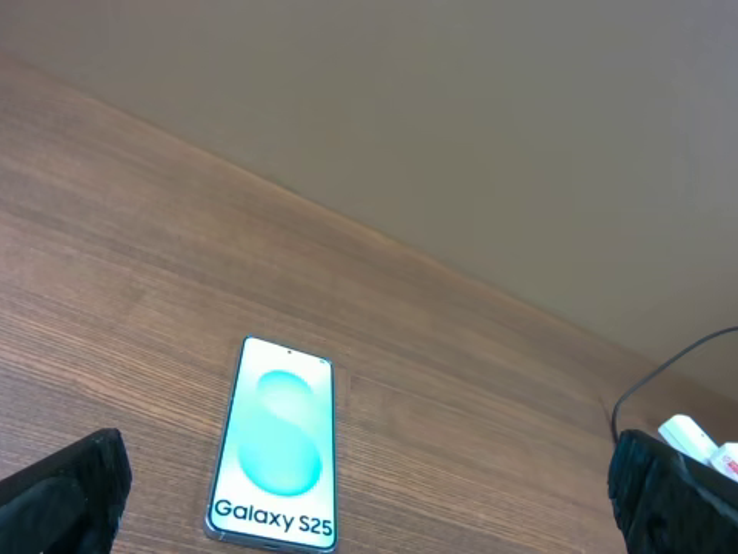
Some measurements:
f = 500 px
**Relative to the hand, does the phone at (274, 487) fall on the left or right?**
Left

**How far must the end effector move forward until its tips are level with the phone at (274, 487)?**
About 12.3 cm

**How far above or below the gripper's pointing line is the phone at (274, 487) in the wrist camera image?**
15.0 cm down

